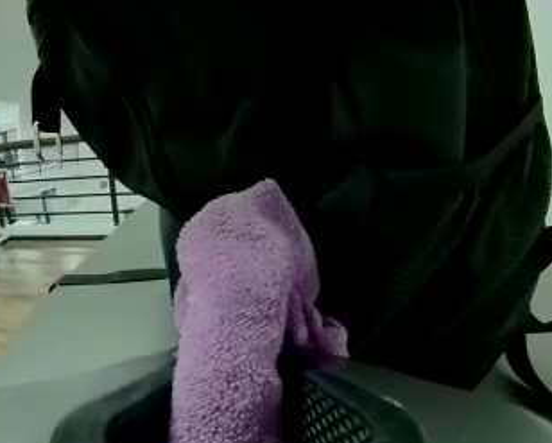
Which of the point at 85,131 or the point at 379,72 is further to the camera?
the point at 85,131

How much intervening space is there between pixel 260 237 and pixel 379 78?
0.07 metres

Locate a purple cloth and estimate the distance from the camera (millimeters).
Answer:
[237, 345], 73 millimeters

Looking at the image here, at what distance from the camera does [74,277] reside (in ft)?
0.97

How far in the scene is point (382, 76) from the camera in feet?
0.29

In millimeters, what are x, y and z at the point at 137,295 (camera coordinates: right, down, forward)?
(-158, 86, 279)

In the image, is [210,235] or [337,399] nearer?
[337,399]

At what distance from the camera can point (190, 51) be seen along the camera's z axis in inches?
3.61

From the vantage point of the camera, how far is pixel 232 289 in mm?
81

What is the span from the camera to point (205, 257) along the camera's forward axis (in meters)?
0.09

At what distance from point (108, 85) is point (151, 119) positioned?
0.095ft

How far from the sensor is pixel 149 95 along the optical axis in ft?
0.34

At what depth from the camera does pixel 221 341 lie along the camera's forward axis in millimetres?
73

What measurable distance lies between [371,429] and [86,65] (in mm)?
170

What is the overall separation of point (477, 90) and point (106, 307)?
34.2cm

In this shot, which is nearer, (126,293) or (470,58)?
(470,58)

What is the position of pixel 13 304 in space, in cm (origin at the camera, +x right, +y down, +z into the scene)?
(-167.0, 55.6, 122.9)

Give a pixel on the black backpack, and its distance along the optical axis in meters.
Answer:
[380, 112], 0.092 meters

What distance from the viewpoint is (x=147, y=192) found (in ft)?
0.42
